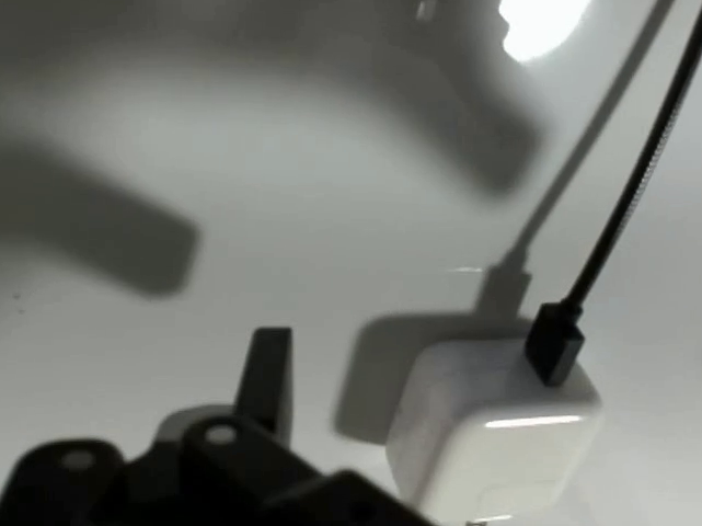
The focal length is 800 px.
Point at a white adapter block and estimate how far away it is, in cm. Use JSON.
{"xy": [492, 432], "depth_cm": 19.7}
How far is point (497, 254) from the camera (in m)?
0.20
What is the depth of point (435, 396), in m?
0.20
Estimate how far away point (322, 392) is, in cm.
21.4
